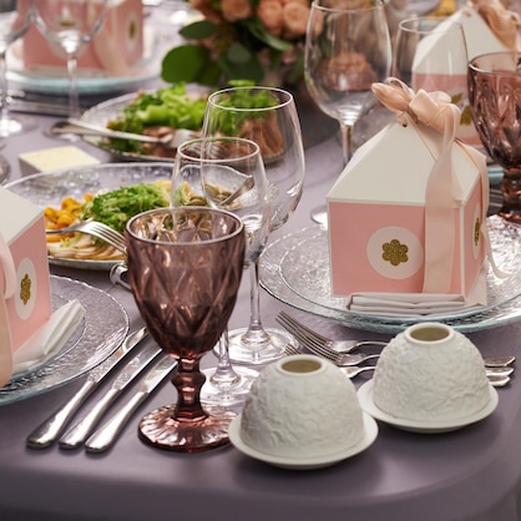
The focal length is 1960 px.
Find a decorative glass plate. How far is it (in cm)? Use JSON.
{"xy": [501, 232], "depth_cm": 182.2}
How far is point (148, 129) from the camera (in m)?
2.18
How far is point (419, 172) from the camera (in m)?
1.68
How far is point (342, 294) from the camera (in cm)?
169.3
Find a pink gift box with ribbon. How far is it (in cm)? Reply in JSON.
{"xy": [409, 203], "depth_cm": 166.3}
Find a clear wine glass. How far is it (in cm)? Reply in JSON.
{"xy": [283, 188], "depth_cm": 162.5}
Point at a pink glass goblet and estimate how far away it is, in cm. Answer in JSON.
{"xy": [185, 309], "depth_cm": 144.0}
